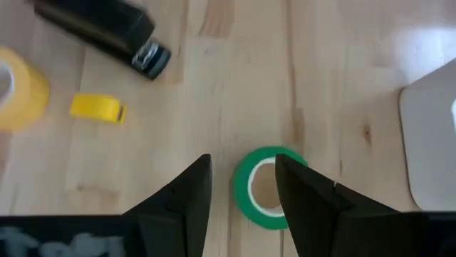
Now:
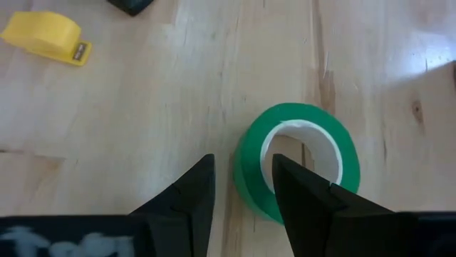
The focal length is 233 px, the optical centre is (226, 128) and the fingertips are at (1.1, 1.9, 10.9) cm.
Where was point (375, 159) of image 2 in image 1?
[333, 176]
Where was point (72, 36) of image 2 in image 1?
[115, 109]
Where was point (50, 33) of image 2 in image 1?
[102, 111]
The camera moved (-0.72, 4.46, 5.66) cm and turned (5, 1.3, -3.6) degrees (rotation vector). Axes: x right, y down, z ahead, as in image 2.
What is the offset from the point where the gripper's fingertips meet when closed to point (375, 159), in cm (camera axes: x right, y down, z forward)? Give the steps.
Match in image 1: (333, 176)
Lens distortion: small
Corrected for the turn = (333, 176) rotated by (-5, -1.3, 3.6) degrees = (325, 204)
Parallax in x = 325 - 375 = -50 px
Pixels from centre = 325 - 226 = 99 px
Depth = (focal length × move right - pixels from centre × move ahead) / parallax = (233 × (-0.72) - 99 × 5.66) / (-50) = (-167.76 - 560.34) / (-50) = -728.1 / (-50) = 14.6 cm
Right of the camera ≈ 9.5 cm
Down from the camera ≈ 2.0 cm
Offset = (right, down, depth) - fingertips = (9.5, 2.0, 14.6) - (1.1, 1.9, 10.9) = (8.4, 0.1, 3.7) cm
Is that point where the fingertips would close? no
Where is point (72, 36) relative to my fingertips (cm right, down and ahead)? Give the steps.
Match in image 1: (115, 109)
Lens distortion: small
Corrected for the turn = (115, 109) rotated by (-5, -1.3, 3.6) degrees = (110, 122)
Parallax in y = 122 - 36 = 86 px
Pixels from centre = 122 - 128 = -6 px
Depth = (focal length × move down - pixels from centre × move ahead) / parallax = (233 × 4.46 - (-6) × 5.66) / 86 = (1039.18 - (-33.96)) / 86 = 1073.14 / 86 = 12.5 cm
Right of the camera = (x - centre x) × depth / focal length = (72 - 226) × 12.5 / 233 = -8.3 cm
Down from the camera = (y - centre y) × depth / focal length = (36 - 128) × 12.5 / 233 = -4.9 cm
Offset = (right, down, depth) - fingertips = (-8.3, -4.9, 12.5) - (1.1, 1.9, 10.9) = (-9.4, -6.8, 1.6) cm
Is that point where the fingertips would close? no
